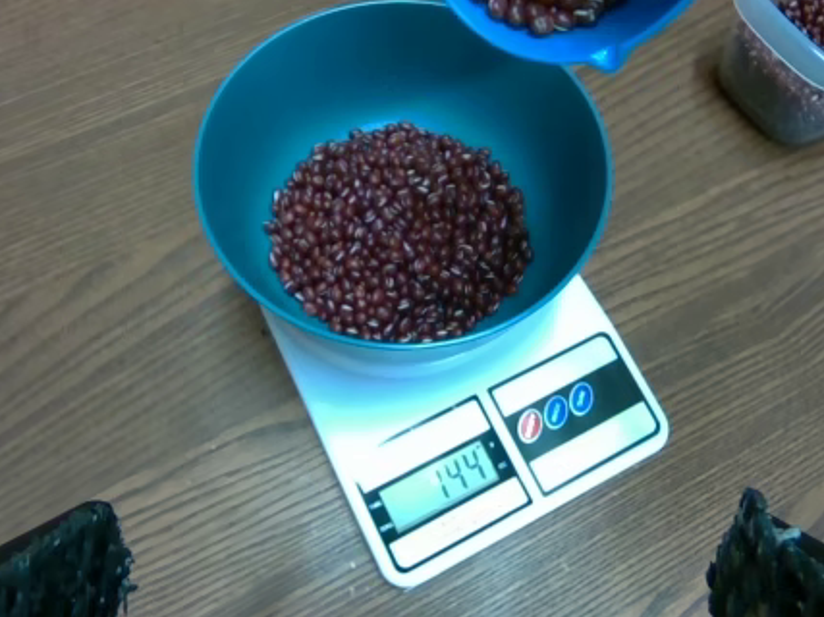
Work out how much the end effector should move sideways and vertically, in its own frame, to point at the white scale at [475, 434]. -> Right 2.0 cm, then down 10.4 cm
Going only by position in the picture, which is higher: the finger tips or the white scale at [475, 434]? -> The white scale at [475, 434]
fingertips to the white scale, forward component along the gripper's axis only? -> 16.6 cm
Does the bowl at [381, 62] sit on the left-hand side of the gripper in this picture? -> Yes
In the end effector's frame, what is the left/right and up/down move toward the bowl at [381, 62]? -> Left 2.5 cm, then up 5.0 cm
